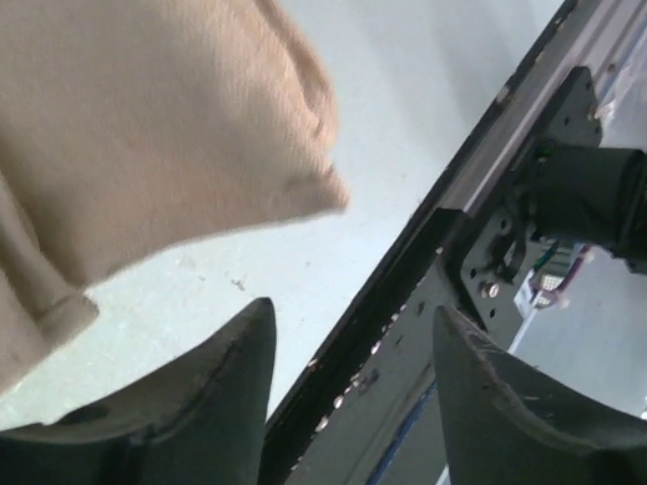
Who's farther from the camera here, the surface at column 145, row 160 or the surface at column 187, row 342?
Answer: surface at column 187, row 342
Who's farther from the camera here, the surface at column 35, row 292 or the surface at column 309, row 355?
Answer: surface at column 309, row 355
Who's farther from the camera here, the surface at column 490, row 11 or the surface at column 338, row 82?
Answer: surface at column 490, row 11
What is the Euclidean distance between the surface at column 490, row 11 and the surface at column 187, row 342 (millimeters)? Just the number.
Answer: 243
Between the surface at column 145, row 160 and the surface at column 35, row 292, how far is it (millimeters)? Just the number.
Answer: 51
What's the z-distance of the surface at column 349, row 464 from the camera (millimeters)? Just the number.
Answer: 274
